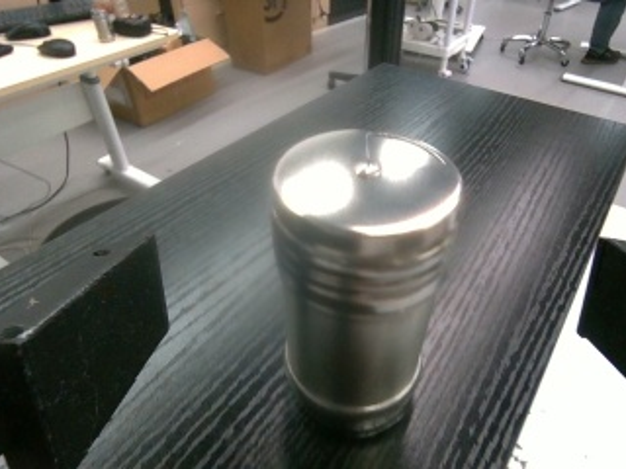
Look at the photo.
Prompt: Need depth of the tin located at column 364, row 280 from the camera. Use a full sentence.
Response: Measured from the camera, the tin located at column 364, row 280 is 8.4 cm away.

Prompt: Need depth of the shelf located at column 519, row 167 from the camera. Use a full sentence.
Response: Measured from the camera, the shelf located at column 519, row 167 is 24.2 cm away.

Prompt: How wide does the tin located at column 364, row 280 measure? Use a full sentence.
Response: The real width of the tin located at column 364, row 280 is roughly 3.5 cm.

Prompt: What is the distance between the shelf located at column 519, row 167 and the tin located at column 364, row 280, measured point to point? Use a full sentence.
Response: The straight-line distance between the shelf located at column 519, row 167 and the tin located at column 364, row 280 is 19.4 cm.

